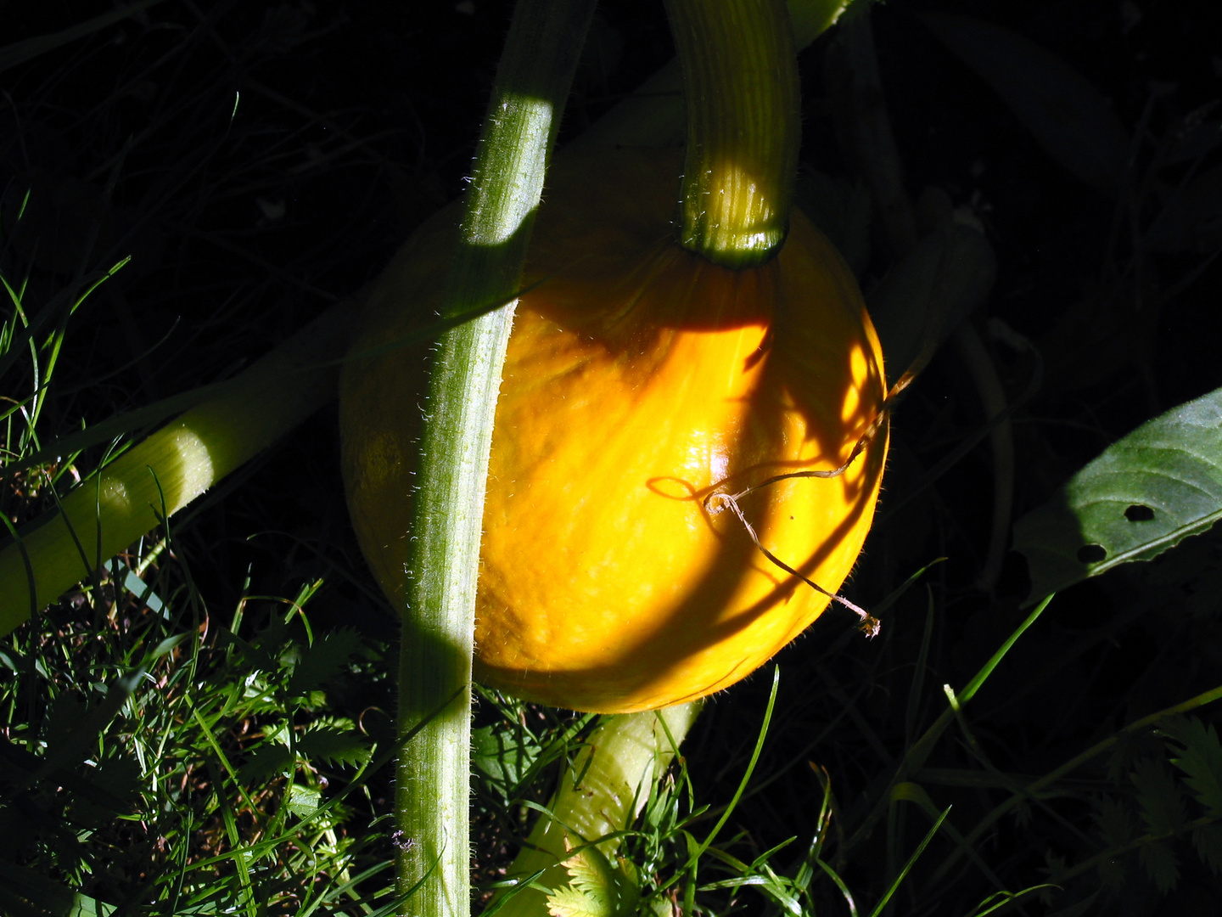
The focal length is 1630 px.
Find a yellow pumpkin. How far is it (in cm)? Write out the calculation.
Location: (639, 444)
Edge pixels: (596, 708), (678, 160)
Span in pixels = sqrt((678 - 596)^2 + (708 - 160)^2) = 554 px
True span: about 19.0 cm
Distance = focal length * true span / span in pixels = 1630 * 19.0 / 554 = 55.9 cm
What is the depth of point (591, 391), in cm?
54.9
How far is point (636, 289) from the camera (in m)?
0.553
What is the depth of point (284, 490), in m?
0.761
